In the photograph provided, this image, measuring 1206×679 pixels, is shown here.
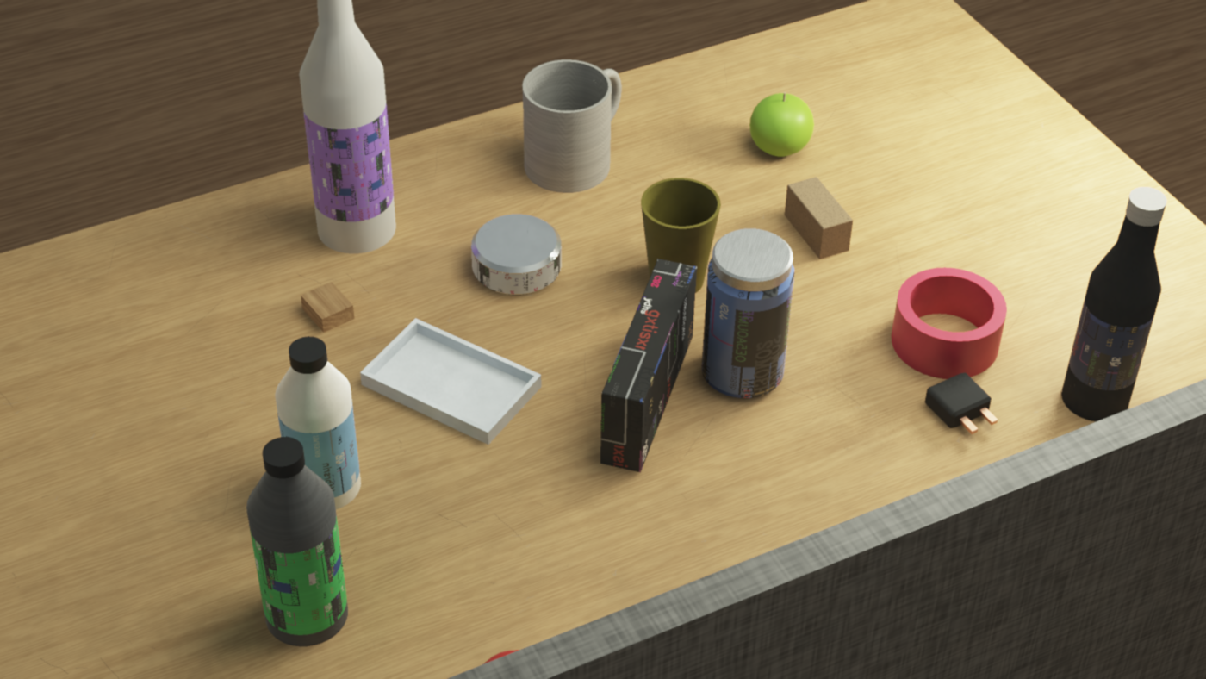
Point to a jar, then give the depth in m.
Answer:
(747, 313), 1.655 m

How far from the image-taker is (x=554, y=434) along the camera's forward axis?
1698 millimetres

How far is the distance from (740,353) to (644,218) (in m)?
0.172

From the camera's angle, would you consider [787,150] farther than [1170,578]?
Yes

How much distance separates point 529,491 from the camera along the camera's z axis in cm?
165.0

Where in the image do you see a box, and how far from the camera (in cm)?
(648, 365), 163.7 cm

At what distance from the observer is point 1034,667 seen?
1090mm

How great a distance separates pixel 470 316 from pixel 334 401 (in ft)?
0.900

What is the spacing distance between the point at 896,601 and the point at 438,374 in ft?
2.737

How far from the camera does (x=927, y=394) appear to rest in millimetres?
1718

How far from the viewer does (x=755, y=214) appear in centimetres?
191.8

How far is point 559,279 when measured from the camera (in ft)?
6.055

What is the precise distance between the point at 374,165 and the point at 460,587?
1.451 ft

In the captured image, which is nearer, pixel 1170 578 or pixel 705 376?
pixel 1170 578

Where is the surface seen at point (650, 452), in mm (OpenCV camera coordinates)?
(41, 98, 1684)

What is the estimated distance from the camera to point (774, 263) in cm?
164.8

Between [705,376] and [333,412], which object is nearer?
[333,412]

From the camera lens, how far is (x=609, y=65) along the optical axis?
3524mm

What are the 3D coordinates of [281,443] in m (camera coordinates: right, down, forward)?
(-0.237, 0.076, 1.428)
